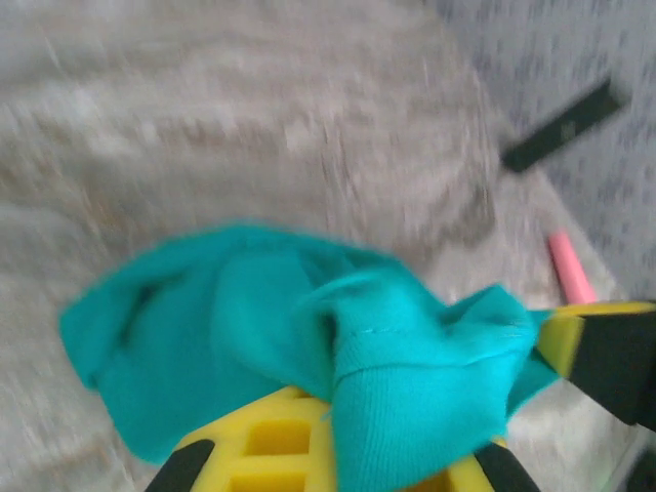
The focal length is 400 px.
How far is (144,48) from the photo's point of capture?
0.374 meters

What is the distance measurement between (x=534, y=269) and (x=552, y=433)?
0.610 ft

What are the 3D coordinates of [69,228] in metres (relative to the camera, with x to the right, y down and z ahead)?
(-0.192, -0.013, 0.290)

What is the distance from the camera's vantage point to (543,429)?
0.406 m

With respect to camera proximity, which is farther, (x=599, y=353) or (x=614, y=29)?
(x=614, y=29)

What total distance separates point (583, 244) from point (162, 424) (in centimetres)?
56.6

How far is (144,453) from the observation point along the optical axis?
24.9cm

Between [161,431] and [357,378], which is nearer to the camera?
[357,378]

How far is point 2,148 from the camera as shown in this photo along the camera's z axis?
0.291 m

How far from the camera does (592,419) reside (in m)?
0.441

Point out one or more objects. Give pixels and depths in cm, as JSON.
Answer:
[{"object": "pink stick", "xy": [566, 269], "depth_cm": 49.2}]

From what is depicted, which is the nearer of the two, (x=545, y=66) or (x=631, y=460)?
(x=631, y=460)

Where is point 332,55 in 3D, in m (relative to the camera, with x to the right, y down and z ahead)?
(0.000, -0.230, 0.483)

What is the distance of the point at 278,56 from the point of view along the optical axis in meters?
0.444

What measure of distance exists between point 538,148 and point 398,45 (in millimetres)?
232

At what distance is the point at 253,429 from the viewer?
0.068 metres

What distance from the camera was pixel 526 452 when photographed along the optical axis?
1.268ft

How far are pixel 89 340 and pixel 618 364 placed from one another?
0.306 m
